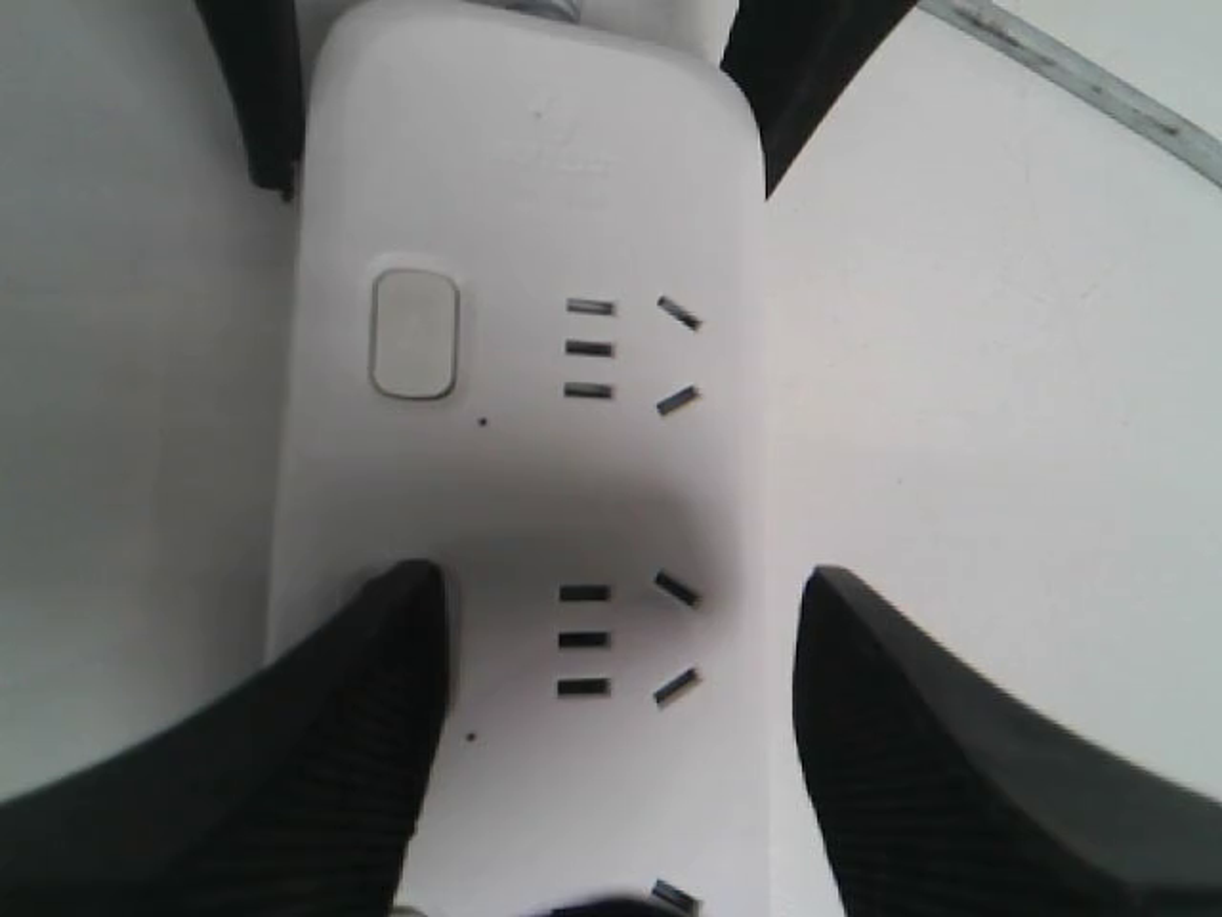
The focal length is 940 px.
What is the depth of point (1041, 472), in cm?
20.1
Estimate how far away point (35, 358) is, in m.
0.138
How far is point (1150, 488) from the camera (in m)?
0.211
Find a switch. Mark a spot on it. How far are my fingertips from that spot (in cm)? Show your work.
Where the fingertips would meet: pixel (621, 684), depth ≈ 12.0 cm
Switch: pixel (413, 300), depth ≈ 12.9 cm
Forward = object depth - fingertip depth = 12.9 - 12.0 = 0.9 cm
Right of the fingertips ≈ -2.8 cm
Down from the fingertips ≈ -5.0 cm
Distance = √(forward² + right² + down²) = √(0.9² + (-2.8)² + (-5.0)²) = 5.8 cm
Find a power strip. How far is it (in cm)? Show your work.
Pixel: (524, 386)
Opposite edges: (284, 459), (759, 456)
Size in the image = √((759 - 284)² + (459 - 456)²) = 475 px
Physical size ≈ 6.9 cm
Depth = focal length · physical size / size in the image = 940 · 6.9 / 475 = 13.7 cm
